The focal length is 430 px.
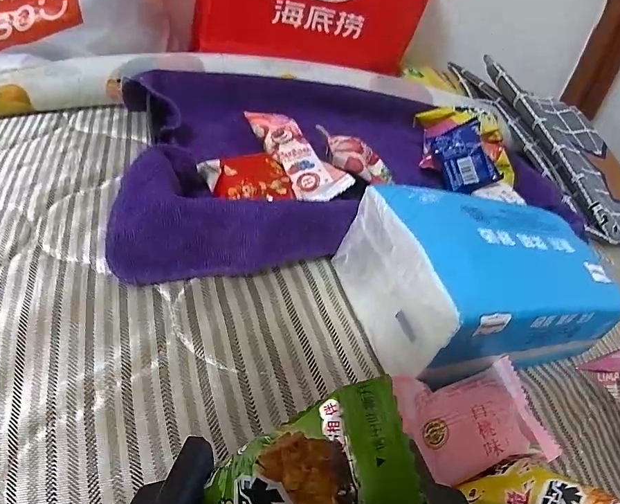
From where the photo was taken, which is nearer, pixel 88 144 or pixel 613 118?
pixel 88 144

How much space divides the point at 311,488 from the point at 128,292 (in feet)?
0.476

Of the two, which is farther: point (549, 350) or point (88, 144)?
point (88, 144)

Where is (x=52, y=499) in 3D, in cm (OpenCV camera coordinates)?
(-8.8, 7.8, 10.6)

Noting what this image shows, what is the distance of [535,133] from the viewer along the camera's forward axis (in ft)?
1.526

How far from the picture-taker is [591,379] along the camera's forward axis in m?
0.221

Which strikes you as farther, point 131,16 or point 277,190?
point 131,16

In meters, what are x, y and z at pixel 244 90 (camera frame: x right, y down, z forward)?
(-0.055, -0.142, 0.350)

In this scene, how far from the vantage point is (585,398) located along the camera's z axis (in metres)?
0.207

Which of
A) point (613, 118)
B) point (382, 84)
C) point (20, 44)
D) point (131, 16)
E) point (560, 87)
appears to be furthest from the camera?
point (560, 87)

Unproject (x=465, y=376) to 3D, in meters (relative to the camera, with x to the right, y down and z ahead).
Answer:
(0.071, 0.054, 0.178)

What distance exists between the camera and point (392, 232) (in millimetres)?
182

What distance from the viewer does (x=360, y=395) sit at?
7.4 cm

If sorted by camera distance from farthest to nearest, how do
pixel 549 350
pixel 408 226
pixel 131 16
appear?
pixel 131 16
pixel 549 350
pixel 408 226

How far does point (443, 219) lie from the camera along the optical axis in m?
0.183

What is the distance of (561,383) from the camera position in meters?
0.210

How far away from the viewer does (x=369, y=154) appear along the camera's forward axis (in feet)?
0.917

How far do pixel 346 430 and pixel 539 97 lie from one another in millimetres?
715

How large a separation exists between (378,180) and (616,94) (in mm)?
694

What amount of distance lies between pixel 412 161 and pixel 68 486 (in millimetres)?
345

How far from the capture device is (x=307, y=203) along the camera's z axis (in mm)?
204

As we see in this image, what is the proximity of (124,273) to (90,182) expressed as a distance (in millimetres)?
98
